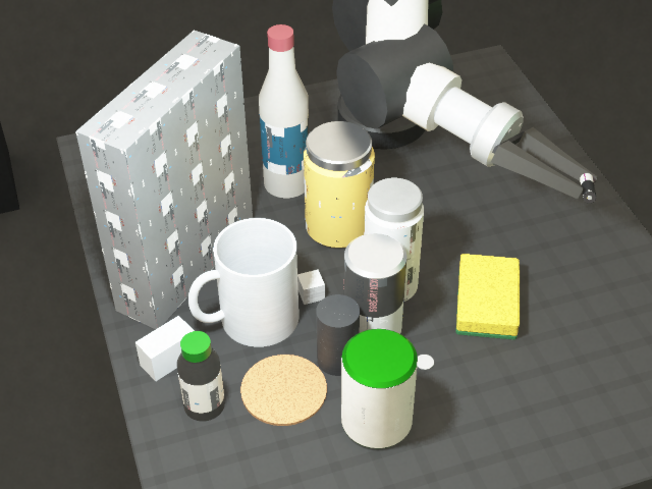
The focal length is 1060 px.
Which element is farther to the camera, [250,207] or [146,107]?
[250,207]

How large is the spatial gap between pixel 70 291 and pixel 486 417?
156.1cm

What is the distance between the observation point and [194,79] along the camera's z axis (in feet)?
3.568

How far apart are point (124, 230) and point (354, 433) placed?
0.316m

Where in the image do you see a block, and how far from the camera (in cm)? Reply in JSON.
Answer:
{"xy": [311, 286], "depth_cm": 121.1}

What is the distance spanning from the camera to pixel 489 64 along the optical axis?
155.4 centimetres

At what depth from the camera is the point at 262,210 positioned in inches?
52.67

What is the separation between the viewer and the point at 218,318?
1.174 meters

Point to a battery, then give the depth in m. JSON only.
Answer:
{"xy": [588, 187], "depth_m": 1.156}

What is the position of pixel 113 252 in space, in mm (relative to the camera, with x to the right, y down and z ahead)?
(-229, 8, 1139)

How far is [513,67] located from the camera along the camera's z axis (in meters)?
1.548

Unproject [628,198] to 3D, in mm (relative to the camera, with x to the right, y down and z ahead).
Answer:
(766, -118, 2685)

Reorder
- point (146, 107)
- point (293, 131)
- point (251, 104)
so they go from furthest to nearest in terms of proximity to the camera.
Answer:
point (251, 104) → point (293, 131) → point (146, 107)

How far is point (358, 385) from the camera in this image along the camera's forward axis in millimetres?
1018

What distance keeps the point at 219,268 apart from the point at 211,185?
115 millimetres

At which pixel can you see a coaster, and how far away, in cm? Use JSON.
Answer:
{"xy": [283, 390], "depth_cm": 113.4}

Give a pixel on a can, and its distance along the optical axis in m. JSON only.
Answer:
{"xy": [376, 280], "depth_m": 1.096}

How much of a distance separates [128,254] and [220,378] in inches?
6.58

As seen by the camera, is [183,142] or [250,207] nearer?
[183,142]

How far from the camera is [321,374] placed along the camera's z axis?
1149 millimetres

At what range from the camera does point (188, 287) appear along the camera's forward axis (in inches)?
48.37
